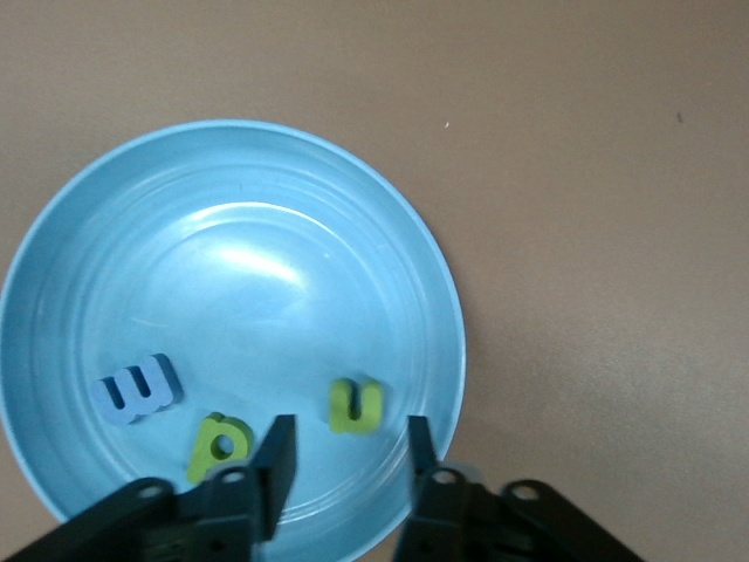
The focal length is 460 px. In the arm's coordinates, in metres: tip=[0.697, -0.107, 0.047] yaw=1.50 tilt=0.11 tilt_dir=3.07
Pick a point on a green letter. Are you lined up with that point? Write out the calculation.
Green letter: at (356, 423)
Where the gripper would land: (355, 428)
Gap right in the picture ≈ 0.001 m
Gap up in the picture ≈ 0.002 m
Picture right, in the arm's axes = (cos(yaw), sin(yaw)) = (cos(1.50), sin(1.50)) = (0.071, 0.997)
Picture up, in the arm's axes = (-sin(yaw), cos(yaw)) = (-0.997, 0.071)
Move = gap right × picture right + gap up × picture up = 0.001 × (0.071, 0.997) + 0.002 × (-0.997, 0.071) = (-0.002, 0.001) m
Target = tip + move = (0.697, -0.107) + (-0.002, 0.001) = (0.695, -0.106) m
Distance to move = √((-0.002)² + 0.001²) = 0.002 m
Lined up (within 0.02 m)? 0.002 < 0.02, so yes
